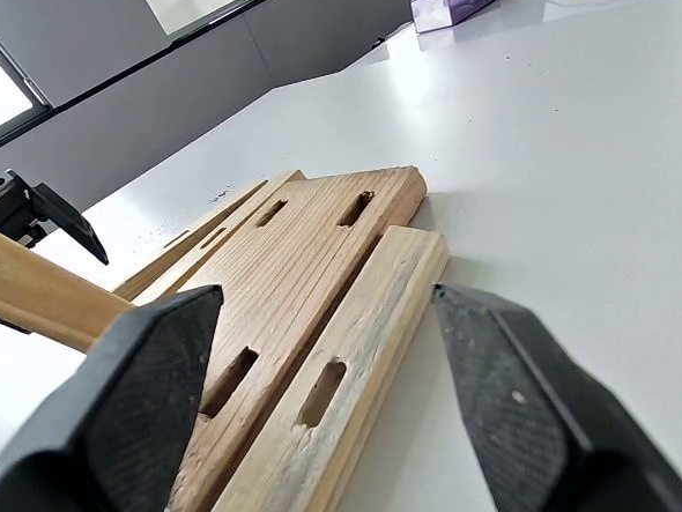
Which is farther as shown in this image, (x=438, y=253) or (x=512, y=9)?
(x=512, y=9)

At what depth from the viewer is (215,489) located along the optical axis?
0.411ft

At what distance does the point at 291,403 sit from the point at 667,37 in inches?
15.57

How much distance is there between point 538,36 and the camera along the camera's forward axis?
0.412 meters

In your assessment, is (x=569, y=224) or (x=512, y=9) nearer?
(x=569, y=224)

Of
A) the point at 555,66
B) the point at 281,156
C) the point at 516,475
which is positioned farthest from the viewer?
the point at 281,156

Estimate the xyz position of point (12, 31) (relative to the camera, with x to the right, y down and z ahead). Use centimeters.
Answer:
(-99.7, -68.2, 104.9)

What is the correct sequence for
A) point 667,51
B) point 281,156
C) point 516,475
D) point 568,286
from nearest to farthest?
point 516,475
point 568,286
point 667,51
point 281,156

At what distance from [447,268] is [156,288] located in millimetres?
218

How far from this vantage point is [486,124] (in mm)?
300

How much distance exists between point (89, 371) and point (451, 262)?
16.7 centimetres

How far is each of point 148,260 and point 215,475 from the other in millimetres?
241

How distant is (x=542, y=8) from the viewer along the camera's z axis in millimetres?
491

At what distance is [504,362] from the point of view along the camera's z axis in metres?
0.067

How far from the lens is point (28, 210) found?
0.223 meters

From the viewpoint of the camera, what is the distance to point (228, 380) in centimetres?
16.4

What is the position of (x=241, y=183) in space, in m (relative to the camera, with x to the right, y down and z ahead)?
(-0.129, -0.093, 0.455)

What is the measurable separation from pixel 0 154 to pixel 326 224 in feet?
4.496

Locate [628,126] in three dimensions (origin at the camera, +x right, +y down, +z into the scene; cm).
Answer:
(17.5, -7.9, 22.0)

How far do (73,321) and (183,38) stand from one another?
4.898 feet

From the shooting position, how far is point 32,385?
0.275 metres

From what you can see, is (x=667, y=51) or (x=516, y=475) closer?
(x=516, y=475)

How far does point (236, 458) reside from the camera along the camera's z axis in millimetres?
132
